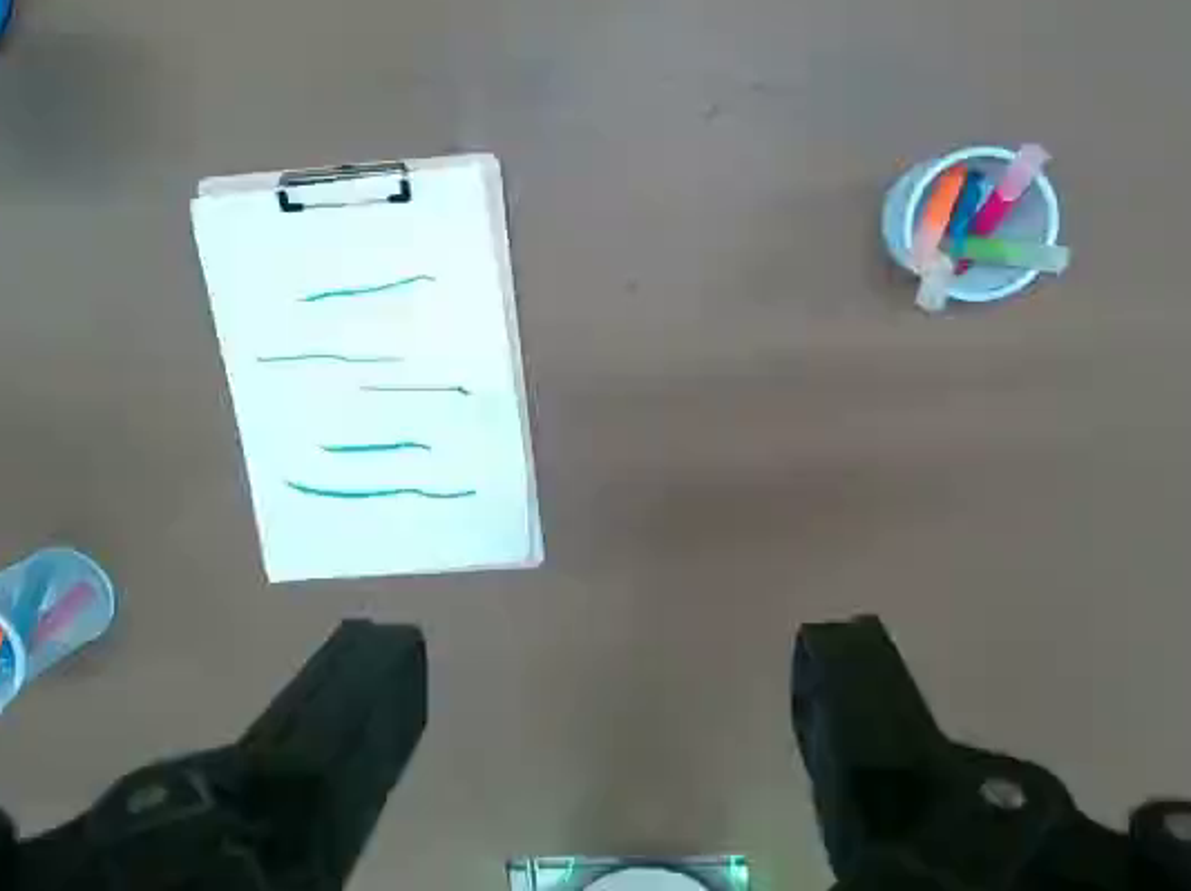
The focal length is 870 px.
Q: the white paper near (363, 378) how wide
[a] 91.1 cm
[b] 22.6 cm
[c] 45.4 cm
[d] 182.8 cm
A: b
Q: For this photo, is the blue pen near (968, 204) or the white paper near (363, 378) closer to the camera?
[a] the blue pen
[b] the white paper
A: a
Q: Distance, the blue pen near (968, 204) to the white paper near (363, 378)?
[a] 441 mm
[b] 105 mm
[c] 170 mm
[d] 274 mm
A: a
